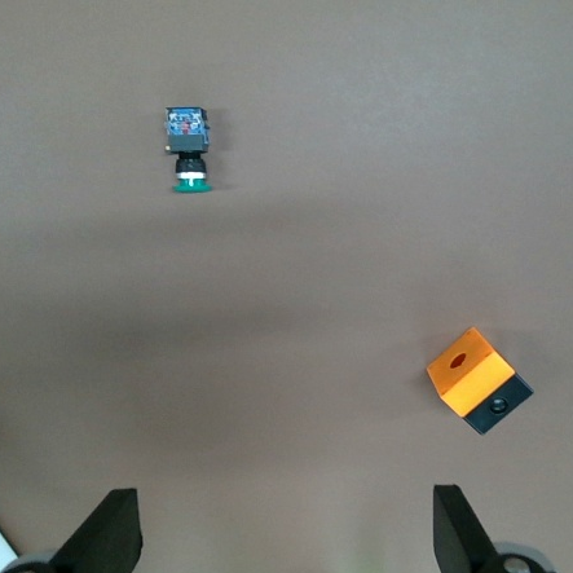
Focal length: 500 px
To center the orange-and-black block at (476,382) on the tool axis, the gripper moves 6.7 in to the right and 1.9 in down.
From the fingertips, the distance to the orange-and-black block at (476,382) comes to 14.8 in.
